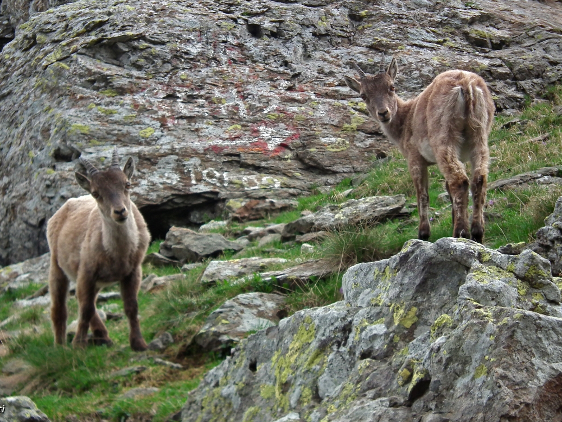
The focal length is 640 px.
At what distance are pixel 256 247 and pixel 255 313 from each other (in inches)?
132

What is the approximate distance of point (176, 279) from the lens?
8.79 meters

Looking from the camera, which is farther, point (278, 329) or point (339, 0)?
point (339, 0)

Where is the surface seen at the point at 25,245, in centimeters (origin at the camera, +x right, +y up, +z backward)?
(-537, -72, -1317)

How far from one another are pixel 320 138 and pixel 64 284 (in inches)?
285

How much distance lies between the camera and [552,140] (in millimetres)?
11330

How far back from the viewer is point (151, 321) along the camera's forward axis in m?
8.04

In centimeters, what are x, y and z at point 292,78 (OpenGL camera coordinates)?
(28, 321, -1536)

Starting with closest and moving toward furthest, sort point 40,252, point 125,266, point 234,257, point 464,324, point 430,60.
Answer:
point 464,324
point 125,266
point 234,257
point 40,252
point 430,60

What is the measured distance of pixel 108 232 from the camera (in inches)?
305

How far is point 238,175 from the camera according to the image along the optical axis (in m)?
13.3

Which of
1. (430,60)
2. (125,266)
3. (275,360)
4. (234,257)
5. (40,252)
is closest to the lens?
(275,360)

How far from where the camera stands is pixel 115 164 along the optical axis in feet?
27.2

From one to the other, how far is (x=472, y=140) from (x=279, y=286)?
3.17m

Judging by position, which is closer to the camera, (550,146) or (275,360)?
(275,360)

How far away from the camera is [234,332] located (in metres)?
6.46

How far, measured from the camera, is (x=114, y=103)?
1375 cm

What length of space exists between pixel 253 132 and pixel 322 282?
24.7 feet

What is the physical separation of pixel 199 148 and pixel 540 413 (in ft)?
37.1

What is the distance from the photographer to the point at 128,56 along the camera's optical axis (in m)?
14.8

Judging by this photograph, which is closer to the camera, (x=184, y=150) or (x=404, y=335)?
(x=404, y=335)

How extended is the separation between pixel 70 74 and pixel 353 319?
12.2 meters

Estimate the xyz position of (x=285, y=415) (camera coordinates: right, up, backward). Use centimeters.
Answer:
(2, -115, -361)
